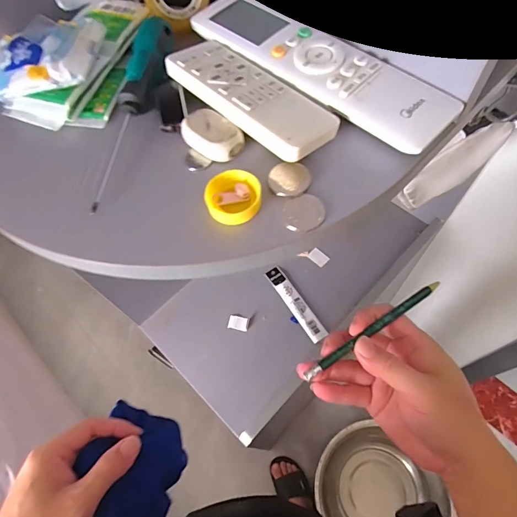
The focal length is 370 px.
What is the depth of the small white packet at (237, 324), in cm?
66.1
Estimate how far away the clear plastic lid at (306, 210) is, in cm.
21.0
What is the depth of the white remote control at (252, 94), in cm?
23.2
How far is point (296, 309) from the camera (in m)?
0.67
